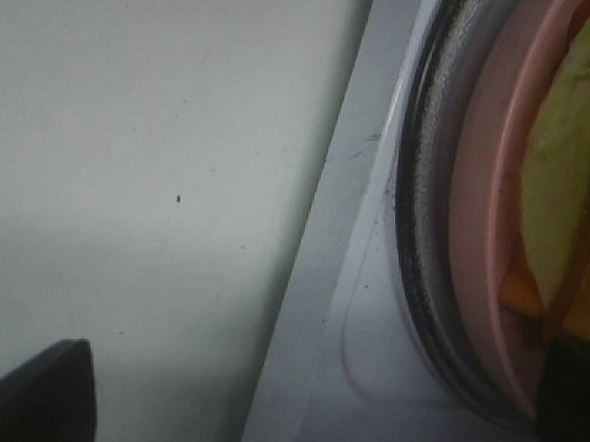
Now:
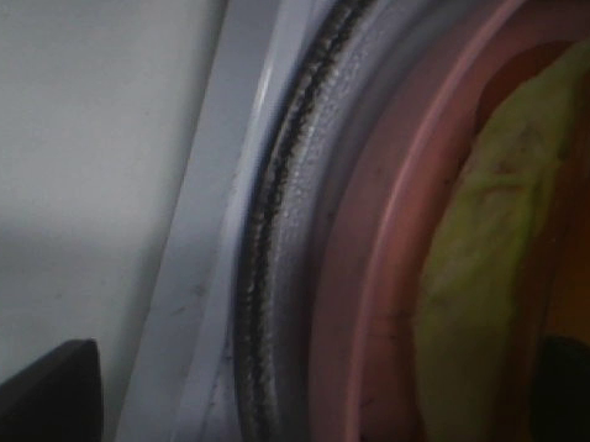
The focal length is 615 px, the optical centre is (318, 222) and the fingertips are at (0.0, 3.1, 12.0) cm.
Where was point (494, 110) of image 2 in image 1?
[587, 19]
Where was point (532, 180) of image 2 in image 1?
out of view
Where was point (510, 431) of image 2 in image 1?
[589, 257]
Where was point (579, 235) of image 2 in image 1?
out of view
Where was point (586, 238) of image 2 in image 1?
out of view
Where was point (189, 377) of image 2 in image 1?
[361, 208]
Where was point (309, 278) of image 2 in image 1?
[449, 149]
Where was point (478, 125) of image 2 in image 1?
[573, 33]
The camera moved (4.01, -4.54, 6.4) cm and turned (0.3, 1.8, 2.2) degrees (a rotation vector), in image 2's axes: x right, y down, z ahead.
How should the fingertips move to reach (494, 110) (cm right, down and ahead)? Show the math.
Match in image 1: (587, 19)
Lens distortion: small
Without the rotation = (587, 19) rotated by (-0.3, -1.8, -2.2) degrees = (556, 15)
Parallax in y = 15 - 110 = -95 px
Pixels from centre = 15 - 222 = -207 px
Depth = (focal length × move down - pixels from centre × move ahead) / parallax = (615 × (-4.54) - (-207) × 6.4) / (-95) = (-2792.1 - (-1324.8)) / (-95) = -1467.3 / (-95) = 15.4 cm
Right of the camera = (x - centre x) × depth / focal length = (494 - 318) × 15.4 / 615 = 4.4 cm
Down from the camera = (y - centre y) × depth / focal length = (110 - 222) × 15.4 / 615 = -2.8 cm
Offset = (right, down, depth) - fingertips = (4.4, -2.8, 15.4) - (0.0, 3.1, 12.0) = (4.4, -5.9, 3.4) cm
Between the fingers? no
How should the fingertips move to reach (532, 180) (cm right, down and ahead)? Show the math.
Match in image 1: out of view, so can't triangulate
Depth by eye ≈ 16.4 cm
Right of the camera = (x - centre x) × depth / focal length = (532 - 318) × 16.4 / 615 = 5.7 cm
Down from the camera = (y - centre y) × depth / focal length = (180 - 222) × 16.4 / 615 = -1.1 cm
Offset = (right, down, depth) - fingertips = (5.7, -1.1, 16.4) - (0.0, 3.1, 12.0) = (5.7, -4.2, 4.4) cm
Between the fingers? no
